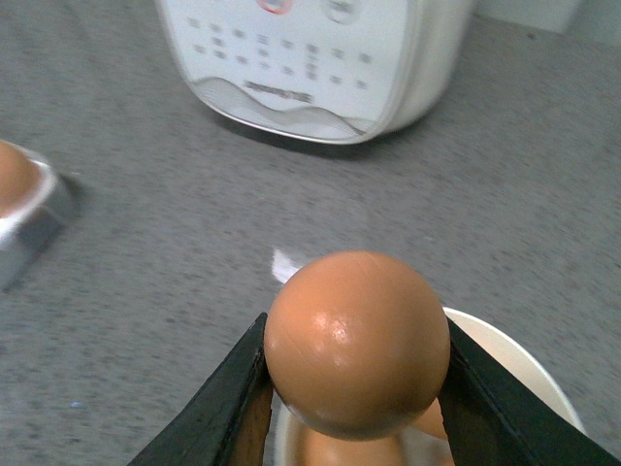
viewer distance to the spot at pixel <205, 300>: 9 inches.
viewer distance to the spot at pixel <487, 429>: 3 inches.
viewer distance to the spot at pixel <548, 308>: 9 inches.
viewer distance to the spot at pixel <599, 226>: 10 inches.
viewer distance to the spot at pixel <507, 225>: 10 inches.
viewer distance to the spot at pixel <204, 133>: 12 inches.
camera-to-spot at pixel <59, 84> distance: 14 inches.
